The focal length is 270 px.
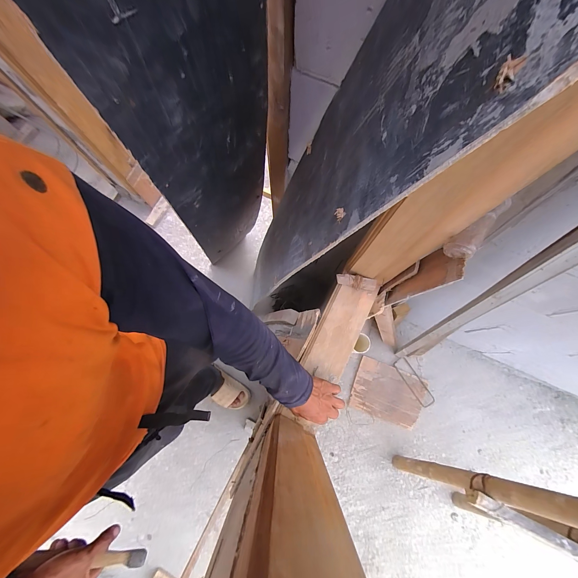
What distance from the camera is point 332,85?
424mm

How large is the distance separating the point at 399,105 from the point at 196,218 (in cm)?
45.3

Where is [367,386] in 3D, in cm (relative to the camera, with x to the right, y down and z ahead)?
(38.5, 47.5, 130.0)

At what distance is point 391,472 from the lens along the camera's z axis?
4.058 ft

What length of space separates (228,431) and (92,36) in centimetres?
135.6

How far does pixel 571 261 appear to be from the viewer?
0.390m

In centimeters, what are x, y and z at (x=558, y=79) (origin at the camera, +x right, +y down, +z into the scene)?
(13.0, -10.1, 12.8)

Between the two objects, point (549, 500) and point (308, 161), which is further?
point (549, 500)

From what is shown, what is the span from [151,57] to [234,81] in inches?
5.50

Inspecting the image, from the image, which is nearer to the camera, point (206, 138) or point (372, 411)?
point (206, 138)

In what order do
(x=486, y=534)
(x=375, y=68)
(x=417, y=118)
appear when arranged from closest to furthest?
(x=417, y=118)
(x=375, y=68)
(x=486, y=534)

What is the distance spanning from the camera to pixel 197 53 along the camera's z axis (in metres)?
0.299

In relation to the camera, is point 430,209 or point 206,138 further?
point 206,138

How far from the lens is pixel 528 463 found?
1.246 meters

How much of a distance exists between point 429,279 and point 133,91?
1.687ft

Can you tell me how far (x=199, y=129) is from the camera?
38.3cm

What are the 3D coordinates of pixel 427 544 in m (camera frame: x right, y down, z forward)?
(0.613, 1.136, 1.182)

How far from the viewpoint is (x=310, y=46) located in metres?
0.388

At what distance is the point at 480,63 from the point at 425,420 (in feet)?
4.796

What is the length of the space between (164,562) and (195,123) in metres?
1.619

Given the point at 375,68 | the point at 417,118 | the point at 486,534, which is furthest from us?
the point at 486,534

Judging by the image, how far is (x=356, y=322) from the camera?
2.208 feet

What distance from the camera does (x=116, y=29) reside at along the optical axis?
8.89 inches
